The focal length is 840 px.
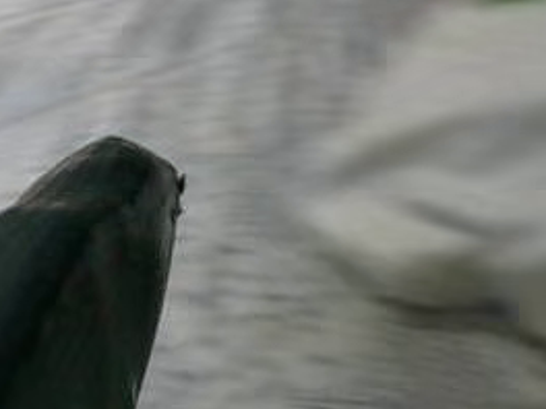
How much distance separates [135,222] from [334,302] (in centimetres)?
30.0

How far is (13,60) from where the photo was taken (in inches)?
19.79

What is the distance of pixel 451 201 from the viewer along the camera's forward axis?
0.352 meters

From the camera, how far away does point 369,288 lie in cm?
38.9

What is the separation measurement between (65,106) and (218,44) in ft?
0.366

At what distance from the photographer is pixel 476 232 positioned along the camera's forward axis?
34.3 centimetres

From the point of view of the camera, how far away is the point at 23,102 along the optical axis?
0.474 metres

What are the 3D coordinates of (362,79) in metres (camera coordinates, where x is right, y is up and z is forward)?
(0.057, 0.078, 0.523)

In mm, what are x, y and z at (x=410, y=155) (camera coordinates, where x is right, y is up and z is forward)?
(61, 21, 367)

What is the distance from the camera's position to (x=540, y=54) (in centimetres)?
35.4

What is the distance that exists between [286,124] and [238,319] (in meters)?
0.146

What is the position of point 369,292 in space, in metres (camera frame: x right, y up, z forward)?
(0.045, -0.040, 0.386)

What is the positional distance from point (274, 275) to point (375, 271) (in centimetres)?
4.9

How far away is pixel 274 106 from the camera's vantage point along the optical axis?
0.492m

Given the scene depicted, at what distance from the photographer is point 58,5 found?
0.557m

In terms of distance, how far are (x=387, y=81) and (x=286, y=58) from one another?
0.485ft

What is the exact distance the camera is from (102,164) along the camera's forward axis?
0.089 metres

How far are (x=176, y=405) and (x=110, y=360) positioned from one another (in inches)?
10.29
